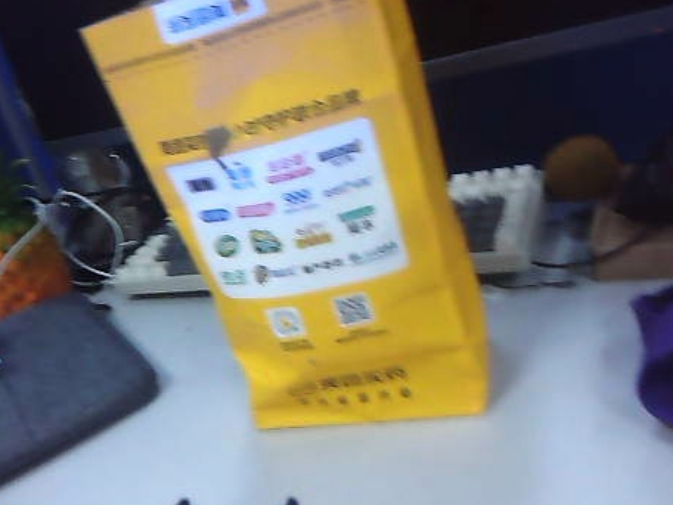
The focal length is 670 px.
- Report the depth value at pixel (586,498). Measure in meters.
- 0.341 m
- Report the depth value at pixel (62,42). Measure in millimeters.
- 648 mm
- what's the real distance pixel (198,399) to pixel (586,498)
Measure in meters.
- 0.289 m
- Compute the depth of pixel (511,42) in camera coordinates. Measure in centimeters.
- 50.3 cm
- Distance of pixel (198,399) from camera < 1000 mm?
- yep
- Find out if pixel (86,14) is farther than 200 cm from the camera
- nope
